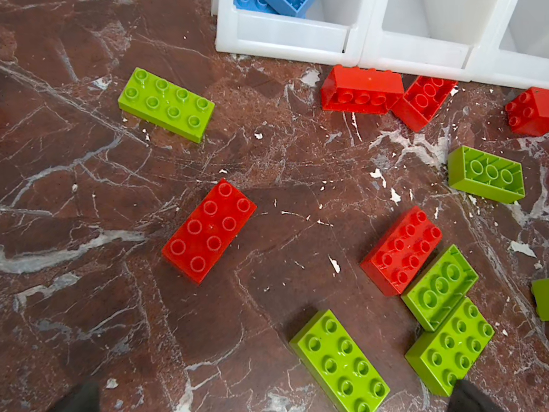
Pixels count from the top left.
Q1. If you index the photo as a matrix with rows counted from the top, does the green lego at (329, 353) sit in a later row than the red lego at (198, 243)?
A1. Yes

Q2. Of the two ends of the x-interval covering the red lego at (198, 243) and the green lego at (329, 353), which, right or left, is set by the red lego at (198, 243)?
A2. Left

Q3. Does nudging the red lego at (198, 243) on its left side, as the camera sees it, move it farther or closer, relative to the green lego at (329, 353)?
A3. Closer

